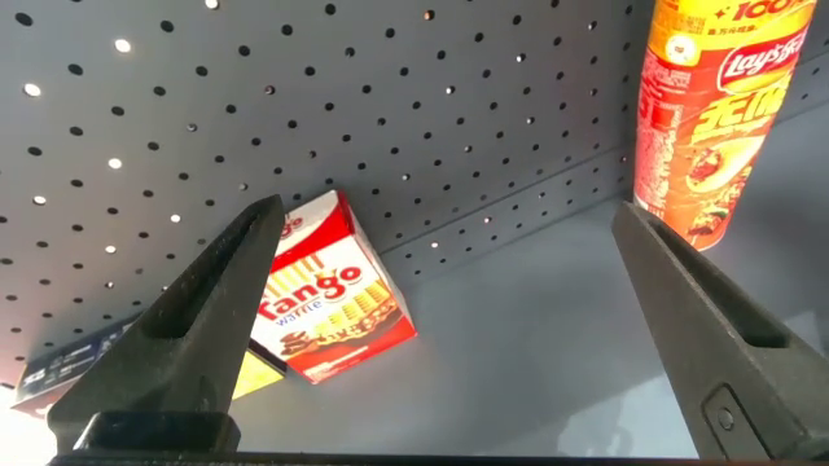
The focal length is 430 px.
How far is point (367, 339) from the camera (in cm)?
34.1
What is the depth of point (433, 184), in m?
0.319
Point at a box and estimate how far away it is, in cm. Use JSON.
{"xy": [332, 319], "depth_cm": 31.3}
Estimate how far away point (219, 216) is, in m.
0.288
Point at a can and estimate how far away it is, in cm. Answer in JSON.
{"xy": [727, 43], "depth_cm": 21.0}
